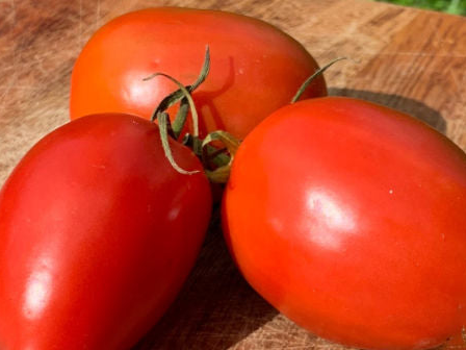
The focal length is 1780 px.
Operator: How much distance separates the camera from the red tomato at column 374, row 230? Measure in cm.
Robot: around 37.8 centimeters
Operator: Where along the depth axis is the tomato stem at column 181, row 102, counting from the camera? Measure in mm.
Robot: around 404 millimeters
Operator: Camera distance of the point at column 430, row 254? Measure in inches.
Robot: around 14.8 inches
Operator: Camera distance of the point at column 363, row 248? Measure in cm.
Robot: around 37.8 centimeters
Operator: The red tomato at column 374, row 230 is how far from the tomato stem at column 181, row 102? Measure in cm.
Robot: around 5.7 centimeters
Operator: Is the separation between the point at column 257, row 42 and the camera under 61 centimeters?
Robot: yes
